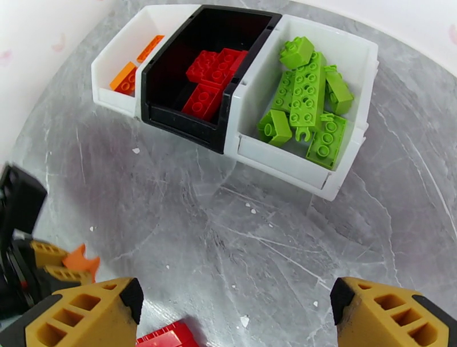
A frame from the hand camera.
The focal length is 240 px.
<question>Relative to my fingertips, how far to the side is the red studded plastic brick seen at x=203, y=61?</question>
<answer>Maybe 44 mm left.</answer>
<question>Horizontal alignment with the smaller orange brick seen at x=140, y=57 requires moving which way, left or right?</question>
<answer>Left for the smaller orange brick seen at x=140, y=57.</answer>
<question>How far off are the gripper fingertips from the red lego seen at x=175, y=335?</question>
<answer>About 165 mm straight-line.</answer>
<question>From what the wrist cam shows, up or down to be dead-on the smaller orange brick seen at x=140, y=57?</question>
<answer>Up, as the camera sees it.</answer>
